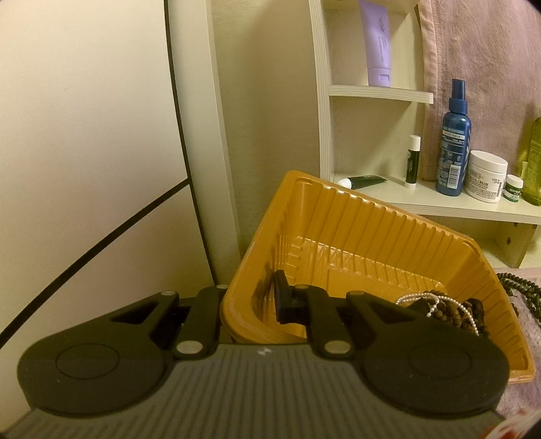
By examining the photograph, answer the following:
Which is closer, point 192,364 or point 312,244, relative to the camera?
point 192,364

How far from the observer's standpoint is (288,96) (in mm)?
323

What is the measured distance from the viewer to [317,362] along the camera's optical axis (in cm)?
5.4

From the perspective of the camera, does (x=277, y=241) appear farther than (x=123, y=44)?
No

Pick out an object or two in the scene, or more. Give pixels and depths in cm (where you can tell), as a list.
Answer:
- blue spray bottle [455, 149]: 23.8 cm
- ribbed yellow plastic tray [355, 233]: 25.4 cm
- pink cloth [532, 339]
- white jar [487, 176]
- white pearl string [437, 300]
- cream wooden shelf [440, 204]: 25.2 cm

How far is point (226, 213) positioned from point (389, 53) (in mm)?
328

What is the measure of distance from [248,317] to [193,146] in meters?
0.316

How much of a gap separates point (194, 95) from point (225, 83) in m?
0.049

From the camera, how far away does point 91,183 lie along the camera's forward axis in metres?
0.204

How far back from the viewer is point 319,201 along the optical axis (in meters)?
0.248

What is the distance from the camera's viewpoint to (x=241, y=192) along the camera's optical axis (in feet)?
1.366

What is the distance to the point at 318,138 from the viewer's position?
13.58 inches

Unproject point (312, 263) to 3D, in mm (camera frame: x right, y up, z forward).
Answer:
(44, -46, 234)

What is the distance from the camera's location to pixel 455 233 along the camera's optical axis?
240mm

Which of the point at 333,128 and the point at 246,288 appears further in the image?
the point at 333,128

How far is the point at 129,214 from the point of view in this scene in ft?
0.848

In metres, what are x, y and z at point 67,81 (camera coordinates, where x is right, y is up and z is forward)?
(-0.183, 0.123, 0.154)

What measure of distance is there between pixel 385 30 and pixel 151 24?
29.3cm
